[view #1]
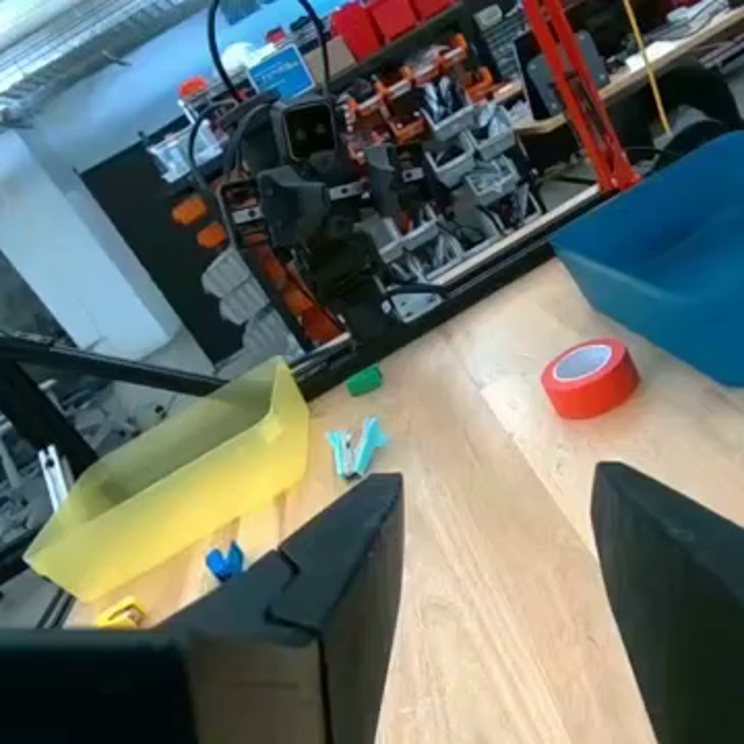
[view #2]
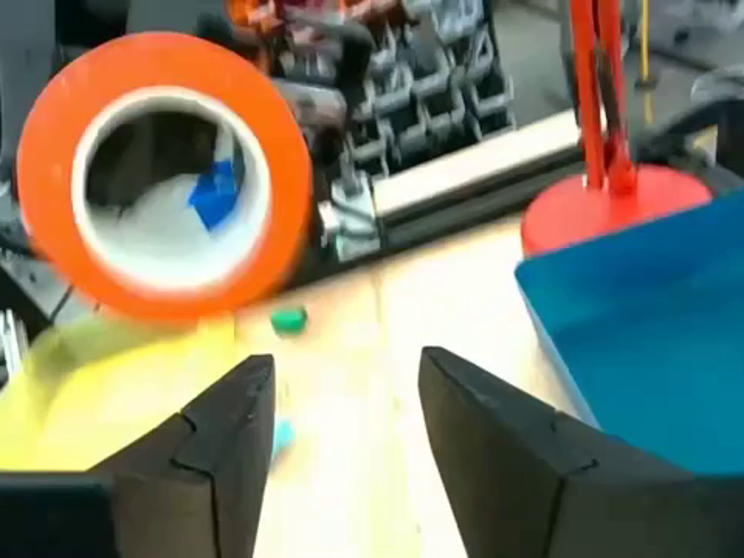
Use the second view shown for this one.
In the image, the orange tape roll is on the left.
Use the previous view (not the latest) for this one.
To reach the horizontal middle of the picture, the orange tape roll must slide left.
